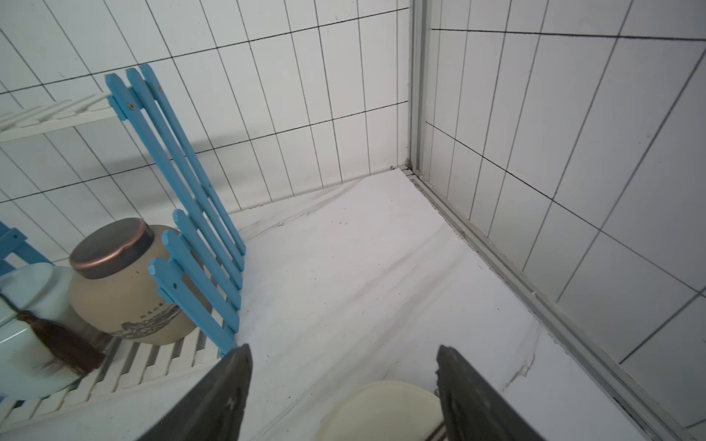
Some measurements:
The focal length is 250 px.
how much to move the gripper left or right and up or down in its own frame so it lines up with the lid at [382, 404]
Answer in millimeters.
right 24 and down 83
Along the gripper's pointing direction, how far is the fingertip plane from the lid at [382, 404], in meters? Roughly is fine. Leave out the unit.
0.03
